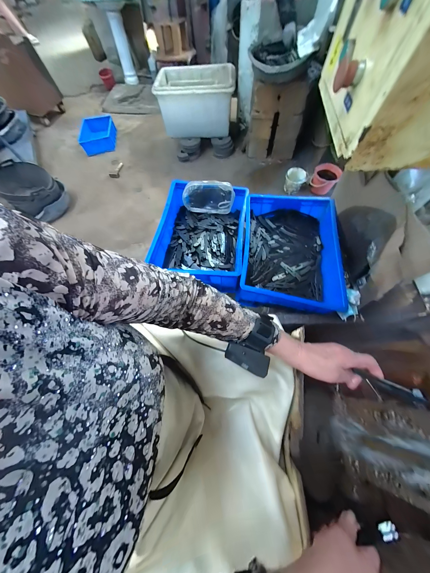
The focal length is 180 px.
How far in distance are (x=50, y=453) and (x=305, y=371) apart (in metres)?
0.325

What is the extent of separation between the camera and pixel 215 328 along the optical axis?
295 mm

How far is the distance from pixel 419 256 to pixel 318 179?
1651 mm

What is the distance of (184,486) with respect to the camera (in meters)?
0.339

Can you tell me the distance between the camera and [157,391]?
21.4 centimetres

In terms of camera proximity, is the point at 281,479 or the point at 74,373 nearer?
the point at 74,373

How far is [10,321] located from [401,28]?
0.496 m

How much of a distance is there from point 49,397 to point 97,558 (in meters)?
0.133

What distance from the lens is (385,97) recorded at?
0.783ft

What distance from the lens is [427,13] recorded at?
18.6cm

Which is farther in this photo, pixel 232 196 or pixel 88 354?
pixel 232 196

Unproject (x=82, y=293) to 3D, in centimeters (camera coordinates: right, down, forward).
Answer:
(-12.0, 0.6, 16.3)

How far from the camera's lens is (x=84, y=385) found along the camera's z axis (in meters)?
0.158

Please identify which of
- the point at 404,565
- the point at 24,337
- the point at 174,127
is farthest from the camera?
the point at 174,127

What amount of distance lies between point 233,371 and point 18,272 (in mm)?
343

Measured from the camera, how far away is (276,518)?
0.971ft

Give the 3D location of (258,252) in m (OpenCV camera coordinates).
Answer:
(0.158, -0.125, 0.660)

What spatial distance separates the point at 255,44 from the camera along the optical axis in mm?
1527

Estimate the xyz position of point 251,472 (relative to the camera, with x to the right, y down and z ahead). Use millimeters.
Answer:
(70, 355, 346)

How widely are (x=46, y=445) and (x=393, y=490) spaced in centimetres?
56.3

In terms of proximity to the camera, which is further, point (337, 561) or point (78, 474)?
point (337, 561)

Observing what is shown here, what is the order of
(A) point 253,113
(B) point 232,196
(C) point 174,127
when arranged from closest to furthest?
(B) point 232,196
(A) point 253,113
(C) point 174,127

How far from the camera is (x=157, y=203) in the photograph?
1887 mm
